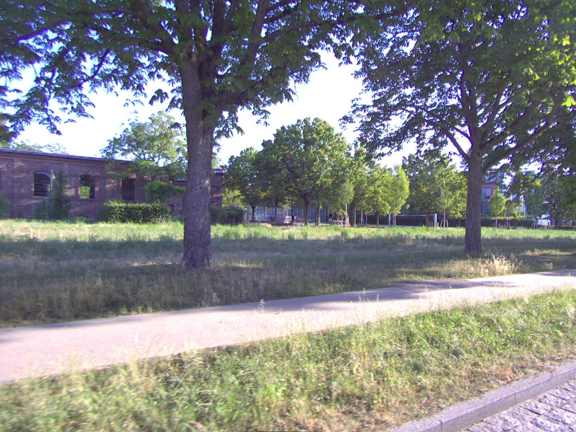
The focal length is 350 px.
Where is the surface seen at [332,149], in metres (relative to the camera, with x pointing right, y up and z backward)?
(4.50, 6.47, -36.35)

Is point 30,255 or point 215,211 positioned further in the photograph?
point 215,211

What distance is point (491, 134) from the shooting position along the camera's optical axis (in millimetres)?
11993

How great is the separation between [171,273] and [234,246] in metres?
6.14

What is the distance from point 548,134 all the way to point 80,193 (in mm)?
41940

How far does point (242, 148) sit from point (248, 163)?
554cm

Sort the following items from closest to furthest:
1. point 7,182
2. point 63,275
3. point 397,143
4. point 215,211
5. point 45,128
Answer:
1. point 63,275
2. point 45,128
3. point 397,143
4. point 215,211
5. point 7,182

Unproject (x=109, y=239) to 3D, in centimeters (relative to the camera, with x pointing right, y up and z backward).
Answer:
(-655, -82, -1289)

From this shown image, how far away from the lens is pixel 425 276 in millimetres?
8475

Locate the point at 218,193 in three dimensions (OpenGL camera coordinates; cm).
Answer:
(-937, 289, -4753)

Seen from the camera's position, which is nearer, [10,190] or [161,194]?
[161,194]

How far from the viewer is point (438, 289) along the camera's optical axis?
715 centimetres

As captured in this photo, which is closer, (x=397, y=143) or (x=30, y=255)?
(x=30, y=255)

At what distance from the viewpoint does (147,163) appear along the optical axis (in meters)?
37.6

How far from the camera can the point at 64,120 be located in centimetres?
1029

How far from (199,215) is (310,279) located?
2.65m

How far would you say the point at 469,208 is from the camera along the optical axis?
1260 cm

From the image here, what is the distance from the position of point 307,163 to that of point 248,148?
13.1 meters

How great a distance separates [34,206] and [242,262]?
38812 millimetres

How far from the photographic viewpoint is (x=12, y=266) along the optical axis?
6837mm

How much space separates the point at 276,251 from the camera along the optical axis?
11104 millimetres

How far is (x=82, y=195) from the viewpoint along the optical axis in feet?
129

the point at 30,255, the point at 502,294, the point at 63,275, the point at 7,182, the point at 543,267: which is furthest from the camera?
the point at 7,182
